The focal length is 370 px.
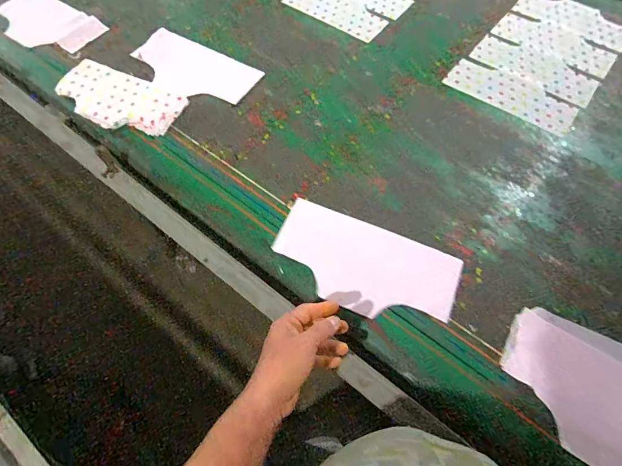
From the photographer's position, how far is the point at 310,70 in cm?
91.6

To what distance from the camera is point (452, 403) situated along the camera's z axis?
57.6cm

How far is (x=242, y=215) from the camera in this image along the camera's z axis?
719 mm

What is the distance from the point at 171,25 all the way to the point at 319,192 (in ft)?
2.172

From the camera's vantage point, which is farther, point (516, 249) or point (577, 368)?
point (516, 249)

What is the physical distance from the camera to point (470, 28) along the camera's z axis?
100.4cm

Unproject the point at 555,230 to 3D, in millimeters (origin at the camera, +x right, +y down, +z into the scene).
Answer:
(463, -5, 704)

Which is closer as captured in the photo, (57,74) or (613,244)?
(613,244)

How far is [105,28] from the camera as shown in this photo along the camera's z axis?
3.300ft

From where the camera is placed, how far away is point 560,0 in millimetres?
1053

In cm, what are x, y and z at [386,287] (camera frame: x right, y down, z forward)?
(13.2, 9.5, 64.7)

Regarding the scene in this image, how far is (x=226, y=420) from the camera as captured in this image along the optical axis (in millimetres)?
395

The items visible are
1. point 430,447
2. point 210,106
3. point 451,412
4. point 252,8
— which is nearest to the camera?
point 430,447

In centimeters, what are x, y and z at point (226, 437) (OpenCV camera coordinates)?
(-8.8, 21.2, 38.6)

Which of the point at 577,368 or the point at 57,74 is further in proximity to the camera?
the point at 57,74

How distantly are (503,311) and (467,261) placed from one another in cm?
10.2

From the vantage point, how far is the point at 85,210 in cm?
86.8

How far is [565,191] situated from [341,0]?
0.779m

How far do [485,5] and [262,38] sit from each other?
0.641 metres

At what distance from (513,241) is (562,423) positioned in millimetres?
302

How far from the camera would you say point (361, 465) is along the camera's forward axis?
0.345 m

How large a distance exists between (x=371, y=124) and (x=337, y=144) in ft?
0.303

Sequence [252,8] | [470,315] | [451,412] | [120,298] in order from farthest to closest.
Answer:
[252,8]
[120,298]
[470,315]
[451,412]
